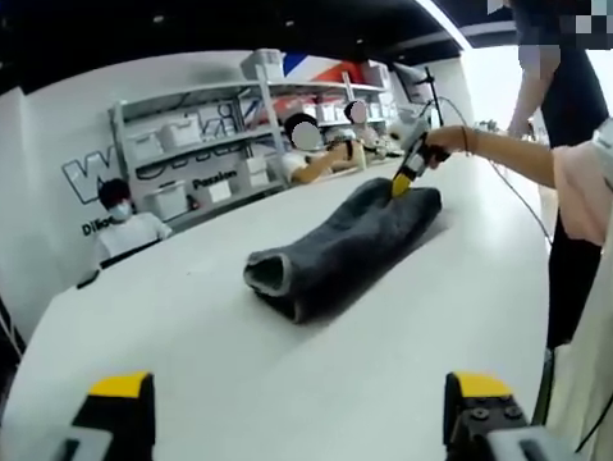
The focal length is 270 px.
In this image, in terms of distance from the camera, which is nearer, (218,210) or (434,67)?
(218,210)

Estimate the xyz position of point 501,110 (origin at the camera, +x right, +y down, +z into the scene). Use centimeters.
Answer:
(377.1, -247.4, 389.6)

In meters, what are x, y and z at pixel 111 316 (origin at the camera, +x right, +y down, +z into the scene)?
(-0.429, 0.177, 0.455)

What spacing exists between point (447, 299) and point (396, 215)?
0.199 meters

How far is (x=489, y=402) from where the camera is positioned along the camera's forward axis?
0.210 feet

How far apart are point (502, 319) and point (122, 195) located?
197.3cm

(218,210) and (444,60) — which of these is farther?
(444,60)

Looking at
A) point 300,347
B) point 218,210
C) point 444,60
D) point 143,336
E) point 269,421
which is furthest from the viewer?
point 444,60

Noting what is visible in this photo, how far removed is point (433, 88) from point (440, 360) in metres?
2.383

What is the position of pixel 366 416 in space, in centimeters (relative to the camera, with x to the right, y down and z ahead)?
(4.3, 13.2, 15.6)

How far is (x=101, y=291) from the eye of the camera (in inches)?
24.89

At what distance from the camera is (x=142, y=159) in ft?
6.333

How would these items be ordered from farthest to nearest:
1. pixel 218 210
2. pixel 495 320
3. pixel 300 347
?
pixel 218 210 → pixel 300 347 → pixel 495 320

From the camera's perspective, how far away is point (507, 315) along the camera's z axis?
0.199m

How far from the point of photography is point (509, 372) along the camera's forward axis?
141 millimetres

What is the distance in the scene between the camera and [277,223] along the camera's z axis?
75.7 cm

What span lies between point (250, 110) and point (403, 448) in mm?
3407

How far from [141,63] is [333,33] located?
9.201 feet

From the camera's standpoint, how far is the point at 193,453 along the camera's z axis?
144 millimetres

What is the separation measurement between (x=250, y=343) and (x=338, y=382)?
0.126 metres

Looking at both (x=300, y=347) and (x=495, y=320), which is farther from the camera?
(x=300, y=347)

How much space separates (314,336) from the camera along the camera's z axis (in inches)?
10.64

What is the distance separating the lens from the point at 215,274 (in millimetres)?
546
